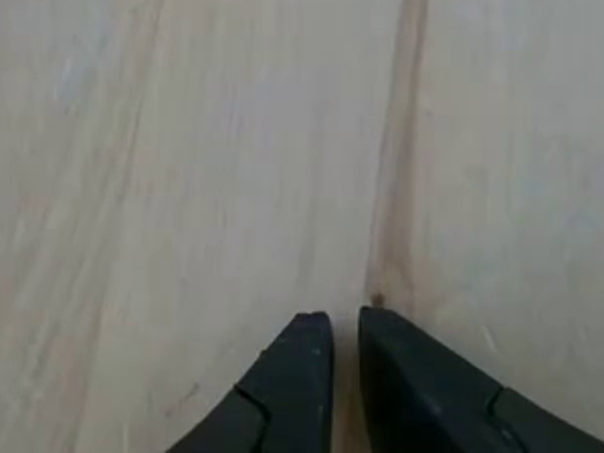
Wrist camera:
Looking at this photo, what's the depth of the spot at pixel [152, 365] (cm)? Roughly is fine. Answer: 11 centimeters
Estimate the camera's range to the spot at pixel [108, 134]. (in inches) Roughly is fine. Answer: 5 inches
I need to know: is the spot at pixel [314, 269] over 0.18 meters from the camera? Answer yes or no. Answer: No
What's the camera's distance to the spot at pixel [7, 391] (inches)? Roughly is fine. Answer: 5 inches
